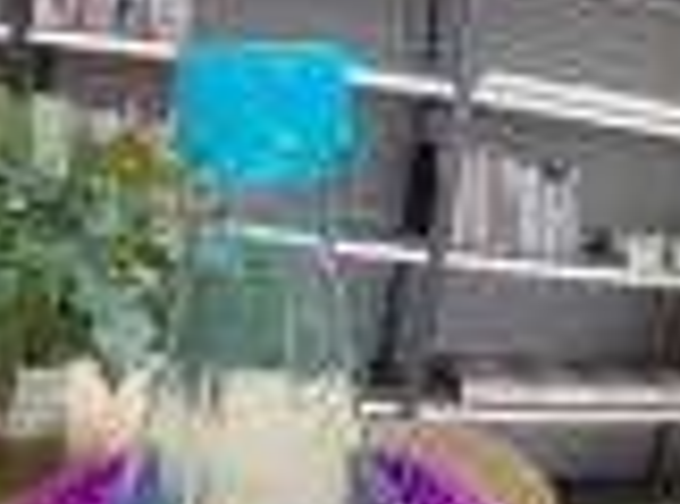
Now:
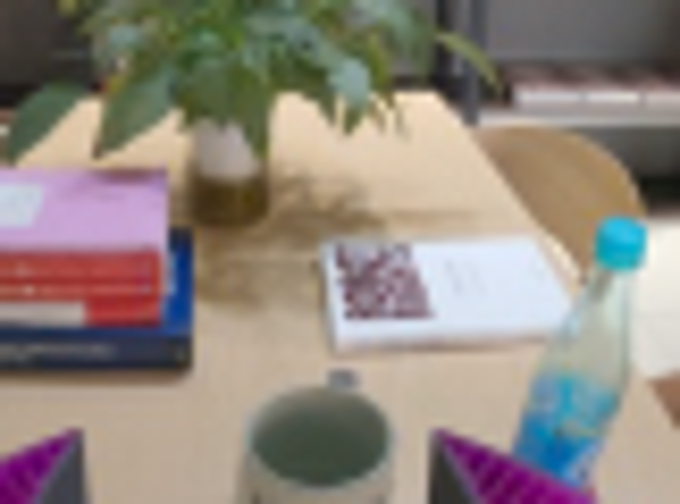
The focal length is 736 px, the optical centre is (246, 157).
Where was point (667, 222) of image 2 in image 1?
out of view
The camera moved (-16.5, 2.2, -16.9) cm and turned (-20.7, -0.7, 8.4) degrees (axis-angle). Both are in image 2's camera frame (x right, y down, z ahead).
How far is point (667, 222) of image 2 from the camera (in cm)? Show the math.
Match in image 1: out of view, so can't triangulate
Estimated depth ≈ 228.0 cm
